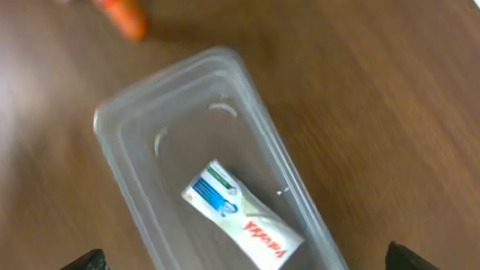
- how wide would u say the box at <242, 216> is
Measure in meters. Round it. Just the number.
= 0.05
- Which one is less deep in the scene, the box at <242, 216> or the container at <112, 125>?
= box
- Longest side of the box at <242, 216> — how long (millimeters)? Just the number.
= 120
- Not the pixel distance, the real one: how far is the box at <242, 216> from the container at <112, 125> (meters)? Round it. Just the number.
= 0.18
